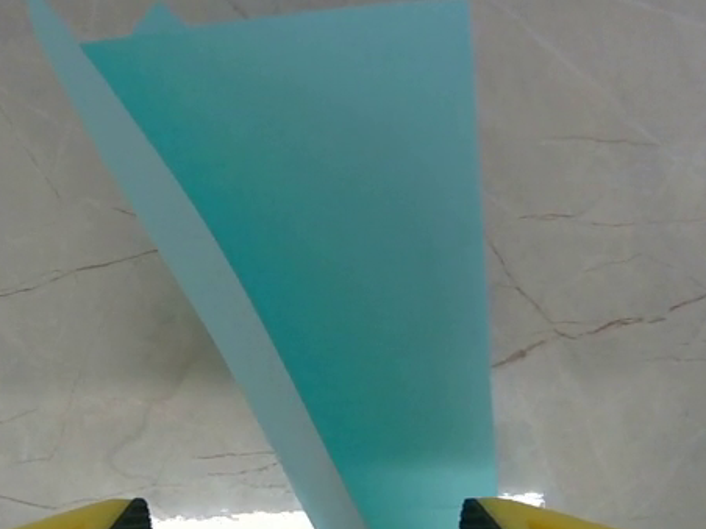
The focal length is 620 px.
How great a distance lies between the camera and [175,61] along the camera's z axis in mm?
128

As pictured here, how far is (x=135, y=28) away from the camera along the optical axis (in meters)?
0.13

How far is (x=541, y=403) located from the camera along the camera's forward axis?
0.14 meters

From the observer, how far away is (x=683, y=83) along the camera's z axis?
0.460 feet

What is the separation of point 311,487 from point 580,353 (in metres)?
0.07

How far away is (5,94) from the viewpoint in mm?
124

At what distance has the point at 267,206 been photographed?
0.434 feet

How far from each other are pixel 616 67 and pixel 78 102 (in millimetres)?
115

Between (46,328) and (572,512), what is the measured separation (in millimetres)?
129

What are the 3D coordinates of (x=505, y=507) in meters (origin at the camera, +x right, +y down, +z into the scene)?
(0.021, 0.033, 0.084)

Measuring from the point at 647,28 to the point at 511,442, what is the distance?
0.10 m

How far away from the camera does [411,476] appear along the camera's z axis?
0.463 ft

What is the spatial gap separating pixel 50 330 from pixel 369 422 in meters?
0.07

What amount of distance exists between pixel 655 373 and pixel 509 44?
8.1 centimetres

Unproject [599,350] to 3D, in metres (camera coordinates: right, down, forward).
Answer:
(0.056, 0.020, 0.144)

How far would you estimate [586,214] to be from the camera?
0.14 m

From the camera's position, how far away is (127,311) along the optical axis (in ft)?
0.43

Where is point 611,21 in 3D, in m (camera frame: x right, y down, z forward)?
(0.054, -0.051, 0.137)
